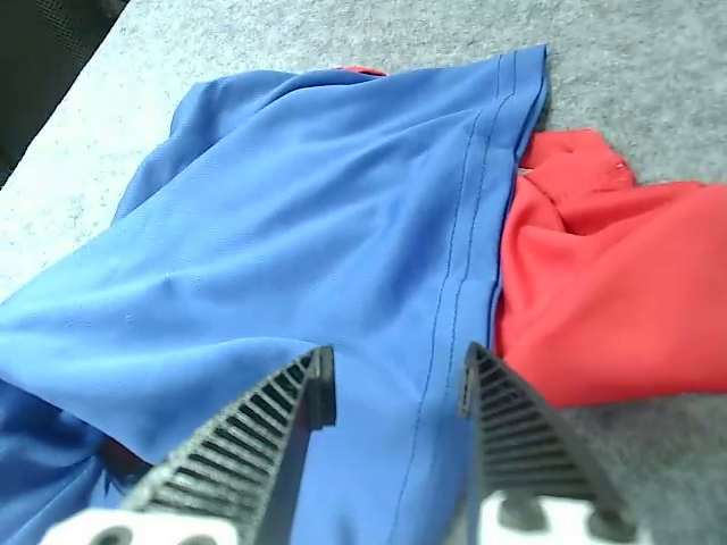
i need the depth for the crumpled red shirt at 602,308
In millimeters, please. 146 mm.
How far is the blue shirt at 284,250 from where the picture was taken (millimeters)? 202 mm.
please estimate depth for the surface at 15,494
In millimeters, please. 173 mm.
